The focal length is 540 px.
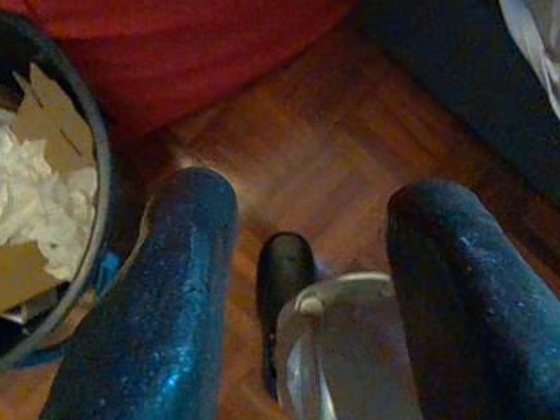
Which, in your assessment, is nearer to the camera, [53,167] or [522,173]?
[53,167]

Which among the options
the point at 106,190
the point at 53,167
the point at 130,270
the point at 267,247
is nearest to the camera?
the point at 130,270

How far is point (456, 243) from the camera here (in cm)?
7.7

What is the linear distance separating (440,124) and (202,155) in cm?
29.7

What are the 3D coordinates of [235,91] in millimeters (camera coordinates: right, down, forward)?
(-55, -146, 645)

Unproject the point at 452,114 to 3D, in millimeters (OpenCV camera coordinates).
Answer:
(214, -120, 658)

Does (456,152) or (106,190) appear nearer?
(106,190)

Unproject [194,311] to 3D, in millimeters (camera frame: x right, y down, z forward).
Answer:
(-10, 12, 64)

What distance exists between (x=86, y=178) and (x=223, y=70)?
186mm

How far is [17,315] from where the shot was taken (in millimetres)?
486

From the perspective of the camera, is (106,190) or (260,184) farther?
(260,184)

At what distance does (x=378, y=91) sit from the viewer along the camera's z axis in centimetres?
65.6

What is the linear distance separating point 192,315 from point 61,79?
0.420 metres

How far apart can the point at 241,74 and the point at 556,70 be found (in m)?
0.314

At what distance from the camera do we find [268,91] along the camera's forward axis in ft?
2.127

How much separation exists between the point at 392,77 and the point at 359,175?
13.0 cm

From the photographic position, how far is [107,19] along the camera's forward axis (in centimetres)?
37.2

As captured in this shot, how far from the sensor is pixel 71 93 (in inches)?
16.34

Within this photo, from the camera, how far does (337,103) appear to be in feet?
2.139

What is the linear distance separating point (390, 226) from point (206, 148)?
55.8 cm

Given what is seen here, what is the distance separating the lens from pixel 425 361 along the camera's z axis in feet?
0.284

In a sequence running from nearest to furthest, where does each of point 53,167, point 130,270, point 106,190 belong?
point 130,270 < point 106,190 < point 53,167

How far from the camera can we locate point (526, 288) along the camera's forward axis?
0.221ft
